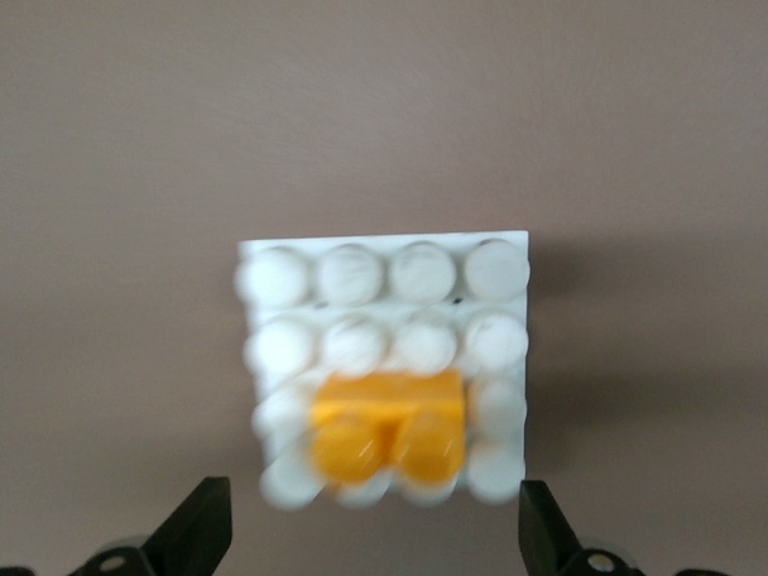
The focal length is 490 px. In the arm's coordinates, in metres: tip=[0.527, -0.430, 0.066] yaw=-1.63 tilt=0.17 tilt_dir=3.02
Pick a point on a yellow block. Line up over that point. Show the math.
Yellow block: pixel (387, 425)
Spot straight below the gripper: (383, 440)
Gap right in the image ≈ 0.002 m
Gap up in the image ≈ 0.003 m
Image right, in the arm's axes = (cos(yaw), sin(yaw)) = (cos(-1.63), sin(-1.63)) = (-0.059, -0.998)
Image up, in the arm's axes = (-sin(yaw), cos(yaw)) = (0.998, -0.059)
Move = gap right · image right + gap up · image up = 0.002 · (-0.059, -0.998) + 0.003 · (0.998, -0.059) = (0.003, -0.002) m
New position = tip + move = (0.527, -0.430) + (0.003, -0.002) = (0.530, -0.432) m
Length of the move = √(0.003² + (-0.002)²) = 0.004 m
Lined up before the move (within 0.02 m)? 0.004 < 0.02, so yes
